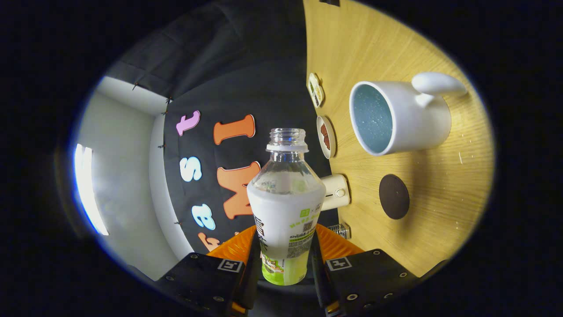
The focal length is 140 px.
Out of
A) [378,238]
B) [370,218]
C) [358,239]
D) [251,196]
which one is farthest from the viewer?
[358,239]

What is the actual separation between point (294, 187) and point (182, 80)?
4.804 ft

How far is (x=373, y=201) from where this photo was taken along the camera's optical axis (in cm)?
27.5

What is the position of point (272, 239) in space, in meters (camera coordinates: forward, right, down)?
(0.094, -0.010, 0.065)

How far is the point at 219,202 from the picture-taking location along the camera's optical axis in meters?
0.780

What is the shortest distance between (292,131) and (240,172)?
27.55 inches

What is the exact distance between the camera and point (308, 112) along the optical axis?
723mm

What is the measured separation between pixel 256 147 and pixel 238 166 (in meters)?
0.155

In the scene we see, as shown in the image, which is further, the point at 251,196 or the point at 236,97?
the point at 236,97

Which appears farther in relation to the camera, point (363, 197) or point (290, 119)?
point (290, 119)

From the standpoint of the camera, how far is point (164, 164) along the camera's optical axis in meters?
0.954

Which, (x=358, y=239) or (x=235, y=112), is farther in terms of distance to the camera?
(x=235, y=112)

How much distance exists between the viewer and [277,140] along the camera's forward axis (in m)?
0.095

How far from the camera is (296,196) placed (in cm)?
8.3

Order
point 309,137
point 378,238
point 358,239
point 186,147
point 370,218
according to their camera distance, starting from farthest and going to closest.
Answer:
point 186,147
point 309,137
point 358,239
point 370,218
point 378,238

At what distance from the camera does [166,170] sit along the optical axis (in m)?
0.942

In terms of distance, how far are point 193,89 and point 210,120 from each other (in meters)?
0.505

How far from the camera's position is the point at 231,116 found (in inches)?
31.66

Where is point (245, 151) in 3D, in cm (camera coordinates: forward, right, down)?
(76.3, -21.6, -7.8)

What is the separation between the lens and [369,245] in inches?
11.31

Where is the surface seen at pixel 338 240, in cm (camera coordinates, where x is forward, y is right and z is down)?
(9.8, 4.4, 7.2)

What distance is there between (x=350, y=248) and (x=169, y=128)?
1.467 meters

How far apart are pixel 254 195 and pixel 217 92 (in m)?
1.081
